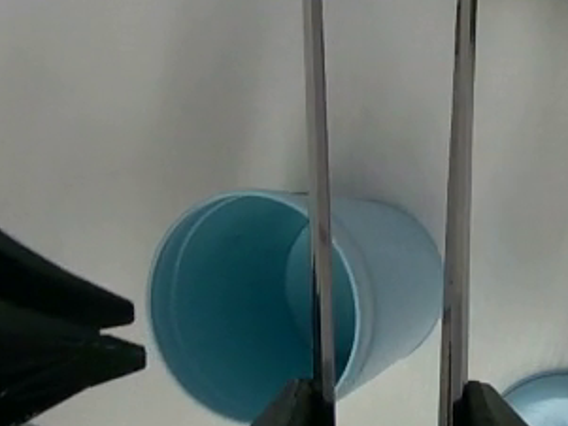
Out of pixel 374,415 and pixel 89,0, closest to the camera is pixel 374,415.
Out of pixel 246,163 and pixel 508,55, closest to the camera is pixel 508,55.
As the crow flies, pixel 246,163 to pixel 353,36 is eleven centimetres.
